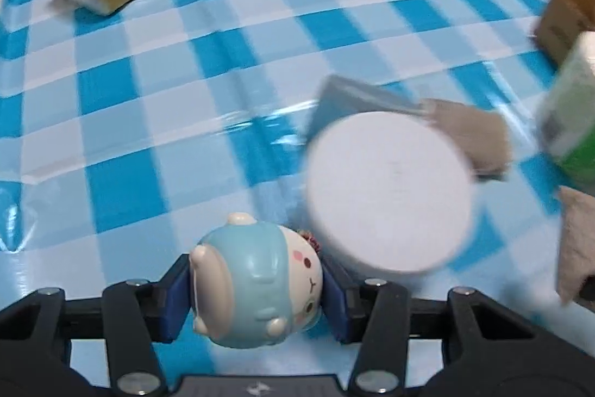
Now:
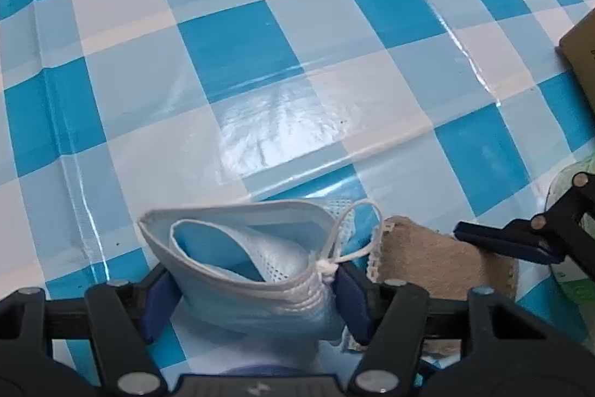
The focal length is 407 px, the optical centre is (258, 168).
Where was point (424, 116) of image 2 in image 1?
[441, 64]
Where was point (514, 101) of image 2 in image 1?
[500, 61]
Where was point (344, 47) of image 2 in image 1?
[391, 31]
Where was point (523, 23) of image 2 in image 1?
[505, 23]
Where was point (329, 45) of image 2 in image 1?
[382, 29]
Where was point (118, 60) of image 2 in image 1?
[264, 30]
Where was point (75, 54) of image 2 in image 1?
[236, 25]
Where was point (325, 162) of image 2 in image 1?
[386, 79]
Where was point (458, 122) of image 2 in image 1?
[461, 67]
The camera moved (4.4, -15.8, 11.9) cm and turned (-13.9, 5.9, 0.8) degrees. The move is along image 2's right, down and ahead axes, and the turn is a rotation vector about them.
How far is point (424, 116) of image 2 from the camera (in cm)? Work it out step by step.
Match in image 1: (441, 64)
Lens distortion: too large to triangulate
Depth ≈ 21.8 cm
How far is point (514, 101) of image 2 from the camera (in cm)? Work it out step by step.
Match in image 1: (500, 61)
Lens distortion: too large to triangulate
Depth ≈ 23.0 cm
